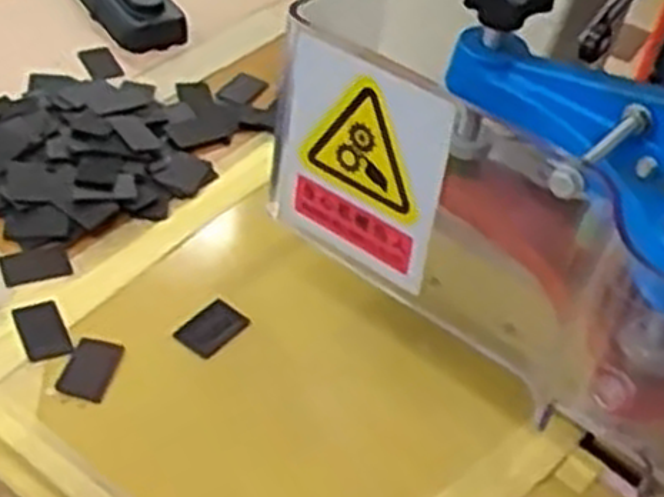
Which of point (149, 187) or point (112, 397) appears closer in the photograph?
point (112, 397)

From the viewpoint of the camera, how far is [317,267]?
56.1cm

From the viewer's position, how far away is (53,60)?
678mm

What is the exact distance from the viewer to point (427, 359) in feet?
1.754

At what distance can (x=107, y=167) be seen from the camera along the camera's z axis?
23.03 inches

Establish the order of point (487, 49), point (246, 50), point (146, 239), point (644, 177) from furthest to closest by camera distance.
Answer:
point (246, 50), point (146, 239), point (487, 49), point (644, 177)

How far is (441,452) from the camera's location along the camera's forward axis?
19.32 inches

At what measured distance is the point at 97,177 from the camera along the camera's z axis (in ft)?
1.890

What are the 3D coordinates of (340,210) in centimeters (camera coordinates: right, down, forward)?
(0.4, -1.7, 47.6)

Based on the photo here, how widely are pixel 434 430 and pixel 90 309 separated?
0.573 ft

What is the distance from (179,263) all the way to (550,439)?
0.664 feet

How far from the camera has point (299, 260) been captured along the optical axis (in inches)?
22.16

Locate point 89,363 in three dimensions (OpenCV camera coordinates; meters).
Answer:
(-0.114, 0.054, 0.494)

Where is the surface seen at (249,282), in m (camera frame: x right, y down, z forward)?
(-0.043, 0.017, 0.550)

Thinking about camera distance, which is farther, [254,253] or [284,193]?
[254,253]

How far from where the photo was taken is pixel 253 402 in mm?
497

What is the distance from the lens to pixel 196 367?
505 mm

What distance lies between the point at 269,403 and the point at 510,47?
0.641 ft

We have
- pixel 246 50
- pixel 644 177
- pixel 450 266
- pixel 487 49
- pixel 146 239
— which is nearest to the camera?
pixel 644 177

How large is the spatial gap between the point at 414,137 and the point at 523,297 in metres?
0.114

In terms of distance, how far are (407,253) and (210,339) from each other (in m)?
0.115

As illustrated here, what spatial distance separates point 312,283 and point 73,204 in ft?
0.444

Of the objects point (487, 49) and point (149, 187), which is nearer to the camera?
point (487, 49)
